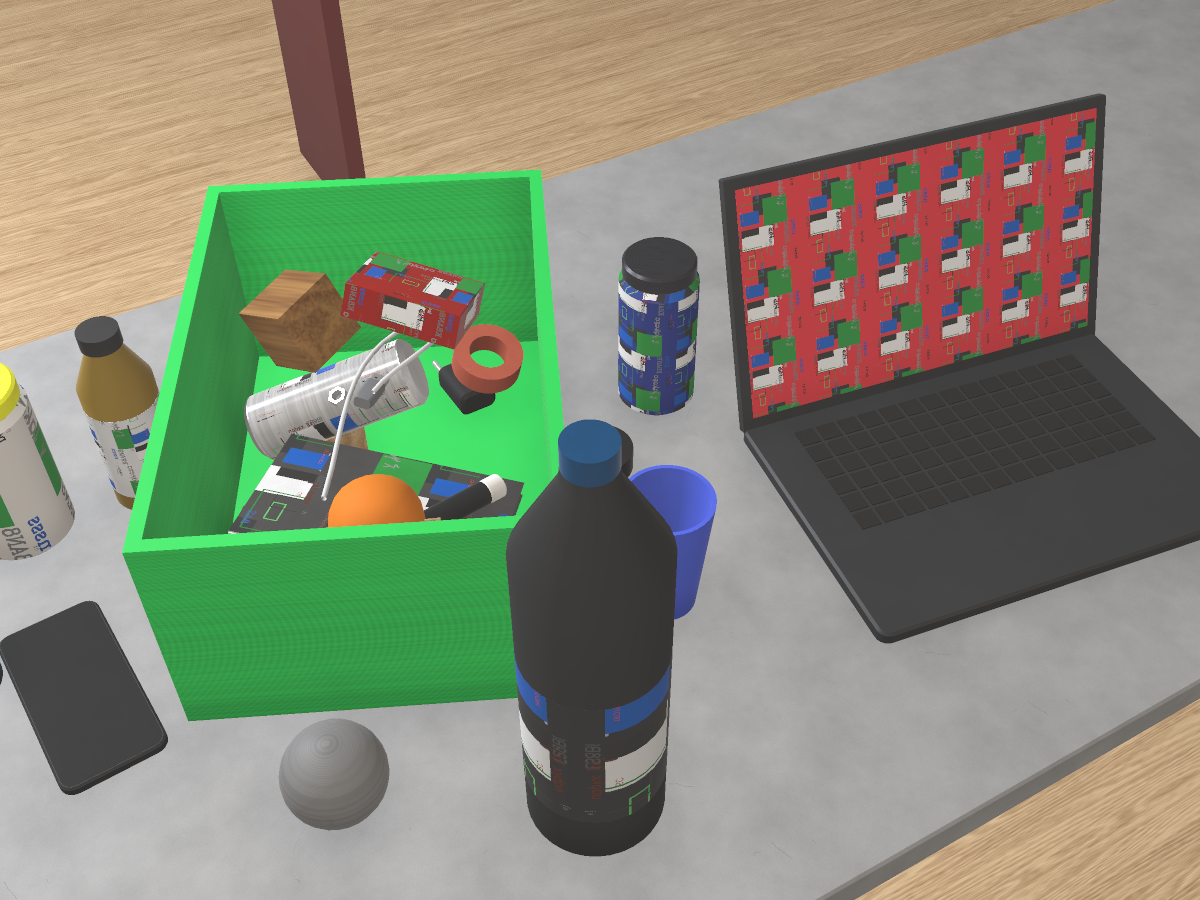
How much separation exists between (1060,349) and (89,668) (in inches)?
31.86

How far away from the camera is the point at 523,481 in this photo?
103.4cm

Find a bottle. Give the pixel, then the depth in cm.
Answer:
[593,648], 66.3 cm

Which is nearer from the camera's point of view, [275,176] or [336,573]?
[336,573]

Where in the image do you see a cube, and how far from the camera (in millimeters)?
[299,320], 990 millimeters

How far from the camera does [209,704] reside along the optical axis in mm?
871

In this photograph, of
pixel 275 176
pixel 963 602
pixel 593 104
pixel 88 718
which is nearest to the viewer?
pixel 88 718

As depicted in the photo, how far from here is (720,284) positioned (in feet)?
3.993

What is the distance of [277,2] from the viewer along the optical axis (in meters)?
2.364

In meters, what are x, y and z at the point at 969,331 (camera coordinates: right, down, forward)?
(0.306, -0.098, 1.098)

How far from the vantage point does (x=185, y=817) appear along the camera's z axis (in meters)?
0.831

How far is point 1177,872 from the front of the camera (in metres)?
1.516

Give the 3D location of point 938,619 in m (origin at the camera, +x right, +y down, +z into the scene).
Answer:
(0.236, 0.118, 0.925)

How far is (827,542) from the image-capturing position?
0.975m

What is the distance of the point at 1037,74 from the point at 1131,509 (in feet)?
2.245

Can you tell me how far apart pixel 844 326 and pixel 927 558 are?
0.204 metres

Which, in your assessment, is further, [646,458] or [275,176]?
[275,176]

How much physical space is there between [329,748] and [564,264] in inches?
23.10

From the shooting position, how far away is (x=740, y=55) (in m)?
2.890
